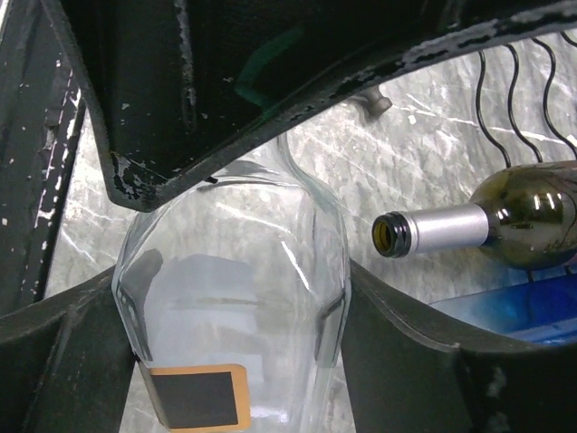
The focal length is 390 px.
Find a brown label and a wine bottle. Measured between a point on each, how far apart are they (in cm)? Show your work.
Brown label: pixel (200, 394), depth ≈ 10.9 cm
Wine bottle: pixel (544, 217), depth ≈ 25.1 cm
Difference in the image plane ≈ 20.8 cm
Depth difference = 25.1 − 10.9 = 14.2 cm
Straight-line distance = √(difference in the image plane² + depth difference²) = √(20.8² + 14.2²) = 25.2 cm
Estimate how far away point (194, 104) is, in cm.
7.7
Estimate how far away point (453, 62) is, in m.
0.347
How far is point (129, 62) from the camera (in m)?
0.075
